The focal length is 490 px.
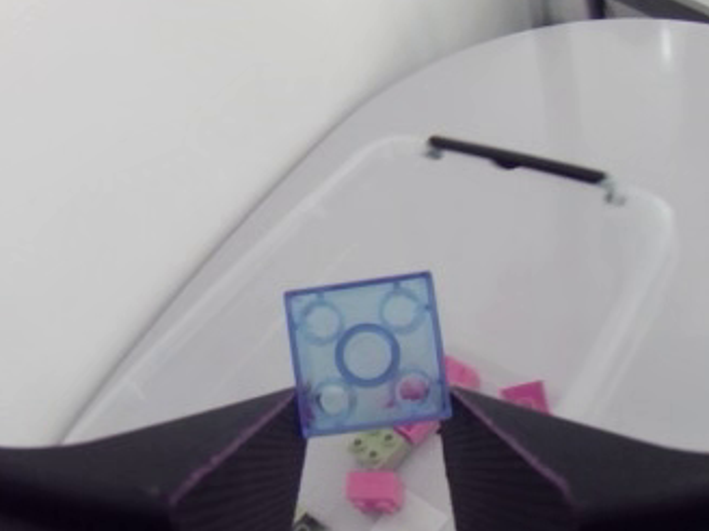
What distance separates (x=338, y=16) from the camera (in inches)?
27.00

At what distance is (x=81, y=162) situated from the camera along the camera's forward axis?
0.445m

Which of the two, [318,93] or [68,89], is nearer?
[68,89]

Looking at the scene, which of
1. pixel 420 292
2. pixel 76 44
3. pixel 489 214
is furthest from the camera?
pixel 76 44

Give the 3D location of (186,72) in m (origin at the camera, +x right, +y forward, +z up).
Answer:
(-0.197, 0.519, 0.226)

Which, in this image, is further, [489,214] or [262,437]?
[489,214]

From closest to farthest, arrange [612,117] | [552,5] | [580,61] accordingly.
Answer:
[612,117] < [580,61] < [552,5]

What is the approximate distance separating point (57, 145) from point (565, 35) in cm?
77.6

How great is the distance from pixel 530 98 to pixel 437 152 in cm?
42.1

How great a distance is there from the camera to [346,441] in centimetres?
35.7

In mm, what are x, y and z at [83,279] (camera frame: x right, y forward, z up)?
(-294, 474, -15)

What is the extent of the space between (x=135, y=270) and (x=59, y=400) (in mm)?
176

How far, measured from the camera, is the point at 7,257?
39.9 centimetres

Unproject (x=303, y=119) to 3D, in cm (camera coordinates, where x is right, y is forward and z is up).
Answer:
(-7.4, 68.5, 21.1)

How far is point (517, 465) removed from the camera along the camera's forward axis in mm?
60

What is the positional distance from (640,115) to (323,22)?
0.464 m

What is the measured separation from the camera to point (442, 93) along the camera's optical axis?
0.691 metres

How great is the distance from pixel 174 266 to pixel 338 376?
20.22 inches

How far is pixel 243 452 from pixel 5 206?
1.527ft

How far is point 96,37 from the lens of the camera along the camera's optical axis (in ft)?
1.374

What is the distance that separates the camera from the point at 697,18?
765mm

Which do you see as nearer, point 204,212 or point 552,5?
point 204,212

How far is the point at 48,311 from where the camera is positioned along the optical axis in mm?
445
